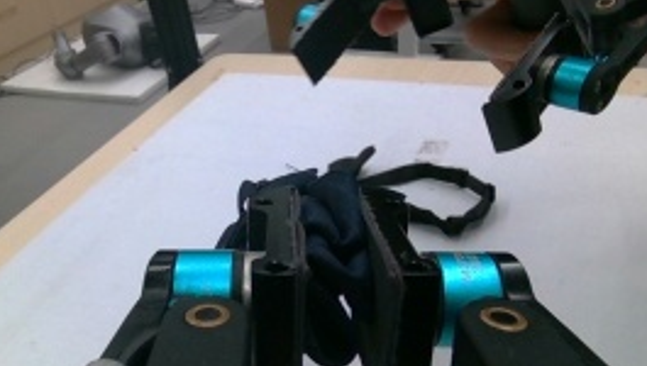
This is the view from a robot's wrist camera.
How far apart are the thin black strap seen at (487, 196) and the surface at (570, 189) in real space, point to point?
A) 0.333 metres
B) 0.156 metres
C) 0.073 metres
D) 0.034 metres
C
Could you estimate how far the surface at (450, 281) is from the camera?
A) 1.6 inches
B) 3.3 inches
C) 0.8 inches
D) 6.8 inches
B
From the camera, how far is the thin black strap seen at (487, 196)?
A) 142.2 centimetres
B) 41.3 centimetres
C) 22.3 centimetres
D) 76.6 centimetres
B
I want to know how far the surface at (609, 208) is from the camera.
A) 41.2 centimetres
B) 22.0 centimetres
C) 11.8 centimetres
A
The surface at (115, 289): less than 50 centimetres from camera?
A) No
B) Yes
B
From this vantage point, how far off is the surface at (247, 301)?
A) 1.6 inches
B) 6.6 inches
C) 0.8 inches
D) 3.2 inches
D
